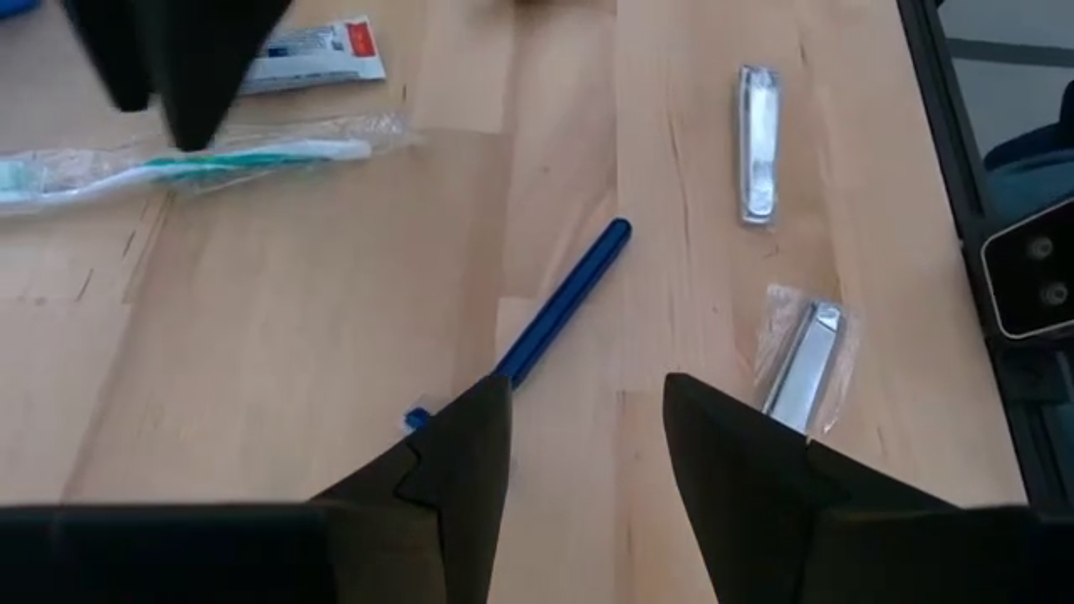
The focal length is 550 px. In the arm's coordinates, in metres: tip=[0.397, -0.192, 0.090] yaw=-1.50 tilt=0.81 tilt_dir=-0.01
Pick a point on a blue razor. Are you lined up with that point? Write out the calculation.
Blue razor: pixel (563, 306)
Spot straight below the gripper: (552, 475)
Gap right in the image: about 0.004 m
Gap up in the image: about 0.060 m
Image right, in the arm's axes = (cos(yaw), sin(yaw)) = (cos(-1.50), sin(-1.50)) = (0.071, -0.997)
Image up, in the arm's axes = (-sin(yaw), cos(yaw)) = (0.997, 0.071)
Move = gap right * image right + gap up * image up = 0.004 * (0.071, -0.997) + 0.060 * (0.997, 0.071) = (0.060, 0.000) m
Goal = tip + move = (0.397, -0.192) + (0.060, 0.000) = (0.457, -0.192) m
Length of the move = sqrt(0.060^2 + 0.000^2) = 0.060 m
Lined up (within 0.02 m)? 0.060 >= 0.02, so no
